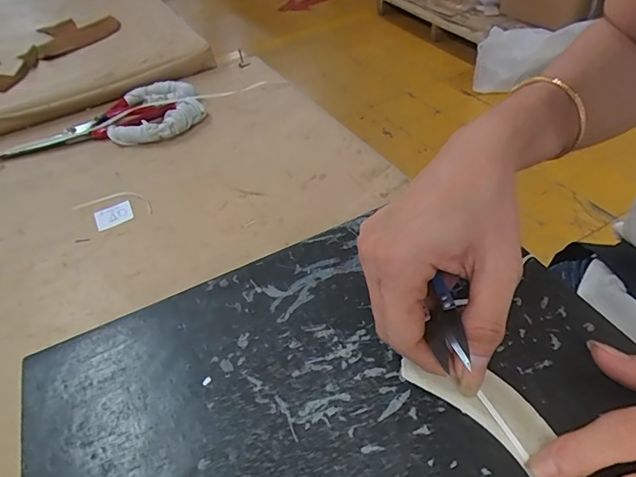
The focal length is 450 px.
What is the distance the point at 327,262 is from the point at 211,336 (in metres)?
0.087

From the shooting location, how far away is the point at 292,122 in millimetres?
460

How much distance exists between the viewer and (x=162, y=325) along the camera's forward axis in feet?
0.896

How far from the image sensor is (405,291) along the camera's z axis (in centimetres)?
20.3

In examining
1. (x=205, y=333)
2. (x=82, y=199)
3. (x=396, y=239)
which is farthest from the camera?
(x=82, y=199)

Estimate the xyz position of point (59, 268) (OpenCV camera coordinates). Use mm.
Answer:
(-204, 23, 352)

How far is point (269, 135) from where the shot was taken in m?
0.448

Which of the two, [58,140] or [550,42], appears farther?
[550,42]

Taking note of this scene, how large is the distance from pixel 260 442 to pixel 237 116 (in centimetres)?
36.0

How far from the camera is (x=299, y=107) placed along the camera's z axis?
480mm

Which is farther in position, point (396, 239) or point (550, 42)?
point (550, 42)

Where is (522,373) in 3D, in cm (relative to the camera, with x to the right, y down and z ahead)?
(10.6, 7.0, 23.0)

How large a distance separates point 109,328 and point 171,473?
10.3 cm

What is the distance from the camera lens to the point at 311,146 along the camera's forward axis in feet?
1.408

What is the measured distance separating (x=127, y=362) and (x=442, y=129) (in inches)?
64.54

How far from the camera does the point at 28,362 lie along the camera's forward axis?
0.267 metres

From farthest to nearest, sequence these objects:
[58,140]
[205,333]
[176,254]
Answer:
[58,140] → [176,254] → [205,333]

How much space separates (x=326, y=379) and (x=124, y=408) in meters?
0.110

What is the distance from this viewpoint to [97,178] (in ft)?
1.399

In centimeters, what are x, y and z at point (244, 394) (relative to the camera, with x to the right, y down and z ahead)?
(-3.9, 8.3, 23.7)

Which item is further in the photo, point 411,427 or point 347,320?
point 347,320

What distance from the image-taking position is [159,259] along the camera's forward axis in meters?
0.346

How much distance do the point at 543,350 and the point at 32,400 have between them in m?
0.281
